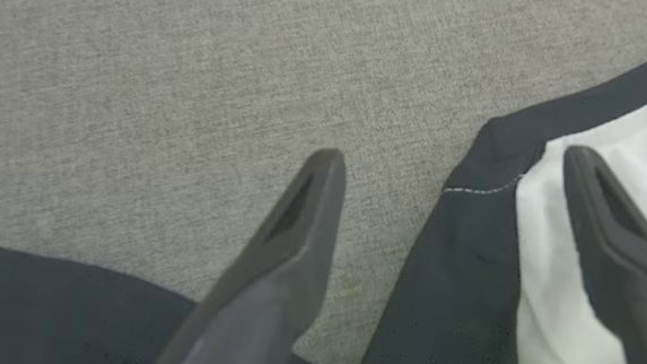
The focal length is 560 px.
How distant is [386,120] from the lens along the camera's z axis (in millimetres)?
180

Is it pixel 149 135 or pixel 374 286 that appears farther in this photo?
pixel 149 135

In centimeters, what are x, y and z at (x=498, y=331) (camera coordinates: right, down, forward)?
(4.7, 4.0, 14.7)

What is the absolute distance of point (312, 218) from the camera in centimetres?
9.3

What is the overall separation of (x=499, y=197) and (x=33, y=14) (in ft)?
0.569

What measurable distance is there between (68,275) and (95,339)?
2.0 cm

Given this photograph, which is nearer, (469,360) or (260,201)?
(469,360)

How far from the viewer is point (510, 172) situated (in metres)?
0.164

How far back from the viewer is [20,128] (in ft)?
0.635

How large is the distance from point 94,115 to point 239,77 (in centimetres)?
4.7

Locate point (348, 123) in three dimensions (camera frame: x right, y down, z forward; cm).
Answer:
(0.8, -1.9, 18.1)

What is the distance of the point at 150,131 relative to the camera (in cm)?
18.8

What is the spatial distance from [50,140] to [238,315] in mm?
137

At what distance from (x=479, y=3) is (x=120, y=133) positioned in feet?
0.423

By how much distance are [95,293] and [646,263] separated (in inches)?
5.66

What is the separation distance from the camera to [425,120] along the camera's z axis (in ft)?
0.585

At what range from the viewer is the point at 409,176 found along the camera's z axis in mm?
172

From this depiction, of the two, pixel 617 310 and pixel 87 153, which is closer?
pixel 617 310

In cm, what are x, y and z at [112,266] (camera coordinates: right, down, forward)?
(-5.9, 2.3, 17.4)

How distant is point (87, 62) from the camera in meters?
0.201

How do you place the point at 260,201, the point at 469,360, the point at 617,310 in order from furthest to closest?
the point at 260,201 > the point at 469,360 > the point at 617,310

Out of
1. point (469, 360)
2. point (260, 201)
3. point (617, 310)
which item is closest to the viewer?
point (617, 310)

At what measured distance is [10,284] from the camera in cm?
17.1
